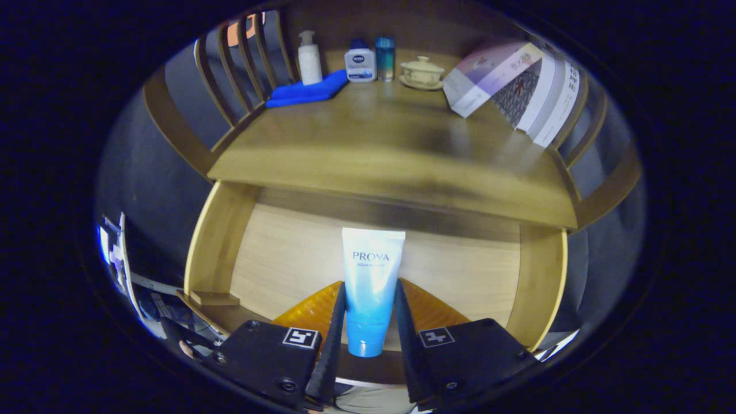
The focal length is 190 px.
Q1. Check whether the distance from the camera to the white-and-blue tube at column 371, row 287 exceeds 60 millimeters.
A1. Yes

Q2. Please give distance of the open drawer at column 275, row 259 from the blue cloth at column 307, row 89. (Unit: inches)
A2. Approx. 13.7 inches

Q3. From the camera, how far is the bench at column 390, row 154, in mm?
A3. Approx. 190 millimeters

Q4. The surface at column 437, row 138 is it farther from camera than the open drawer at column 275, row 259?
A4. No

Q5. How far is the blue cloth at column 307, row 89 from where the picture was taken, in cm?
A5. Approx. 25.5 centimeters

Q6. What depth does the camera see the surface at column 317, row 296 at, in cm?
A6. Approx. 11.0 centimeters

